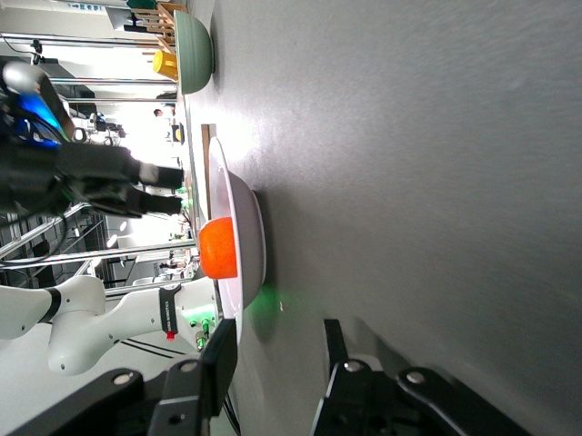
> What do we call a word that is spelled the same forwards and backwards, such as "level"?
It is called a palindrome.
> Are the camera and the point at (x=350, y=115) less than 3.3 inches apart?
No.
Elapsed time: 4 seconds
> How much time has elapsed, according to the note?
4 seconds
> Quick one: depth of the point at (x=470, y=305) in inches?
3.9
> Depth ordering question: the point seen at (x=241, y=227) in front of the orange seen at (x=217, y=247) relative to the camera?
Yes.
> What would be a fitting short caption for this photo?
Robot workspace with tabletop dishes
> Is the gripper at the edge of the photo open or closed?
The gripper is open.
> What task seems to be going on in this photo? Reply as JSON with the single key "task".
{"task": "a robot arm handling bowls and other items on a table"}
